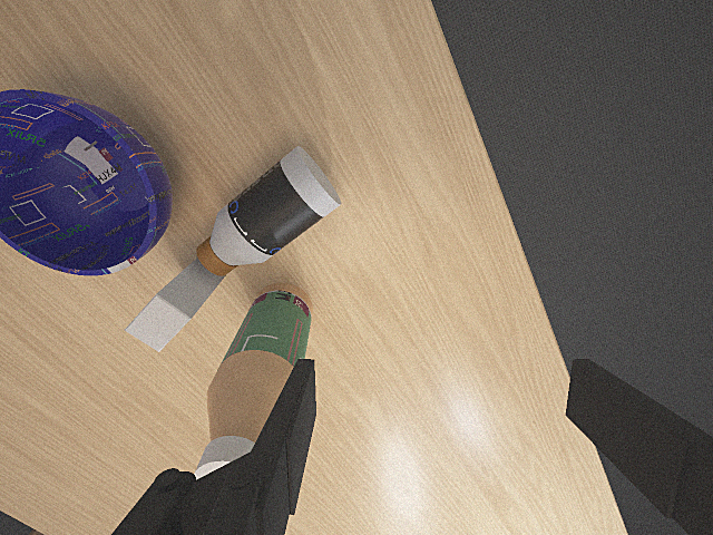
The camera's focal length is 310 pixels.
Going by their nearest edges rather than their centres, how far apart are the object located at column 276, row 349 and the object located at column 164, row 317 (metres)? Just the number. 0.032
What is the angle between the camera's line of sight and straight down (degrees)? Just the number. 24
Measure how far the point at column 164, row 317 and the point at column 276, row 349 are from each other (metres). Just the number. 0.073
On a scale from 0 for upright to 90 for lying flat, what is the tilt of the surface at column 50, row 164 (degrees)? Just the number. 43
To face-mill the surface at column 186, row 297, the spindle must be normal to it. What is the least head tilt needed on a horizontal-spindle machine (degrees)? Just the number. 0
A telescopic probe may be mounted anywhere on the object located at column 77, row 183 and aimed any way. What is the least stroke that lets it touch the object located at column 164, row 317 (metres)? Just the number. 0.024
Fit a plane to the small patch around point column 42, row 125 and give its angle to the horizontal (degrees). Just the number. 60
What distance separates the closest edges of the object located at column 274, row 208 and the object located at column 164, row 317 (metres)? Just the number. 0.005
